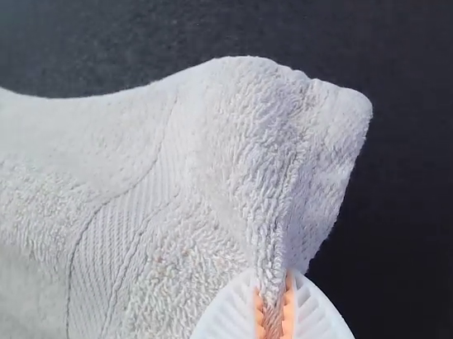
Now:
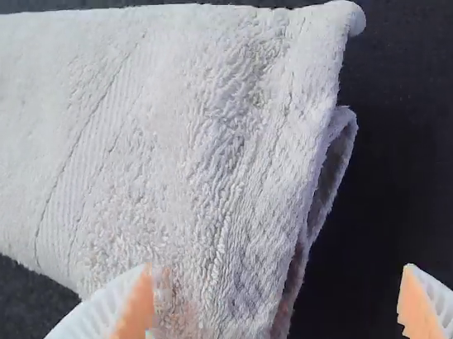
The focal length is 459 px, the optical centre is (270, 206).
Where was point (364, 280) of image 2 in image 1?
out of view
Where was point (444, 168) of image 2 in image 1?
out of view
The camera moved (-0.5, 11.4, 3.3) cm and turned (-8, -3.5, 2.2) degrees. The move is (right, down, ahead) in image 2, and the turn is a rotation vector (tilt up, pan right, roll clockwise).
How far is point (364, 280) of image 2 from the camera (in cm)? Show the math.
Match in image 1: out of view, so can't triangulate
Depth ≈ 13.5 cm
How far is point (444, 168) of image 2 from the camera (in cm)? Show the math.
Match in image 1: out of view, so can't triangulate
Depth ≈ 13.5 cm
